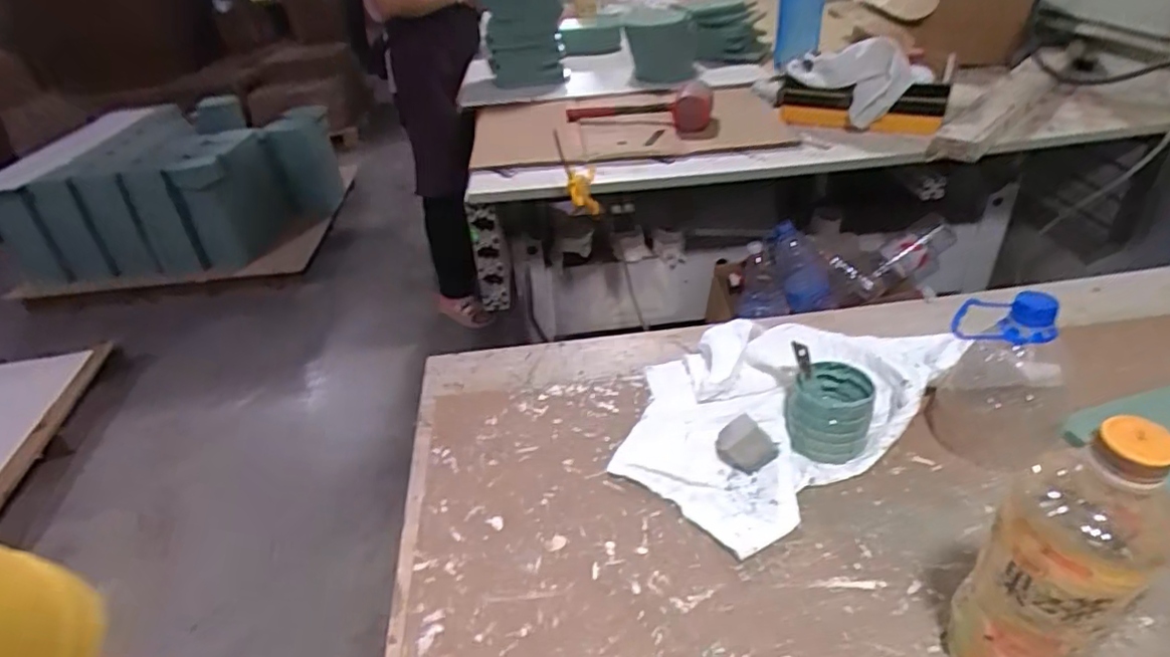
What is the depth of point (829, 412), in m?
0.525
